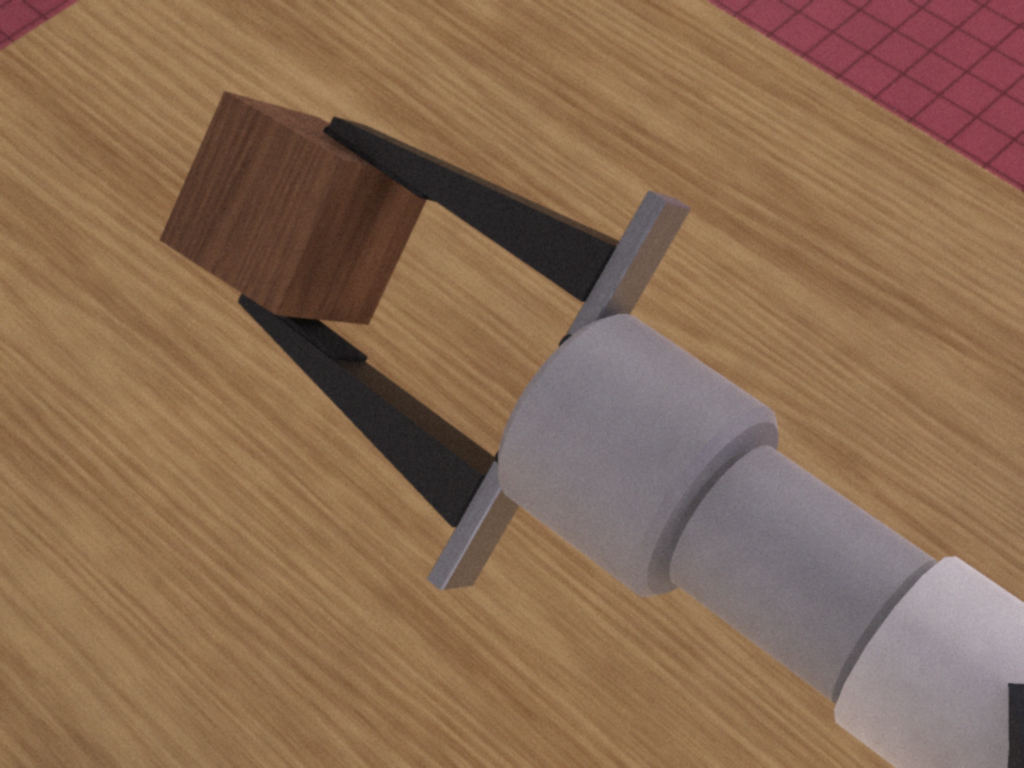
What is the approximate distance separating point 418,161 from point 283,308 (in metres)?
0.055

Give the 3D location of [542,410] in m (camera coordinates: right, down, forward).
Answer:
(0.008, 0.007, 0.458)

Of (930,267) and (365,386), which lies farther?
(930,267)

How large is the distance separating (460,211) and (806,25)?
1431 millimetres

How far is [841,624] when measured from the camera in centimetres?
42.8

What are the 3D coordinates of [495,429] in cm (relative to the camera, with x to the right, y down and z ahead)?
(-0.5, 1.5, 59.7)

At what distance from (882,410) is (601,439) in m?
0.175

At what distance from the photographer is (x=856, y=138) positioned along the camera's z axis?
667mm

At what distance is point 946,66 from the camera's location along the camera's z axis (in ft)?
5.950

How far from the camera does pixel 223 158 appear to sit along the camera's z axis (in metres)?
0.515

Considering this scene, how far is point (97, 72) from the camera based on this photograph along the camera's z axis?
70.3 cm

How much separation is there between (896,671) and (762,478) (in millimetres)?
58

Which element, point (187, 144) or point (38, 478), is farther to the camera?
point (187, 144)

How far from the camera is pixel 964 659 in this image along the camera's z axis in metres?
0.413

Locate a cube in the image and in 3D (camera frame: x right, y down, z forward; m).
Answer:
[290,214], at (-0.061, -0.046, 0.503)

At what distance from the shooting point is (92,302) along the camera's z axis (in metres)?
0.635

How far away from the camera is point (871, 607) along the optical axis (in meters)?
0.426

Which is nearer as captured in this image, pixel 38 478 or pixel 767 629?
pixel 767 629
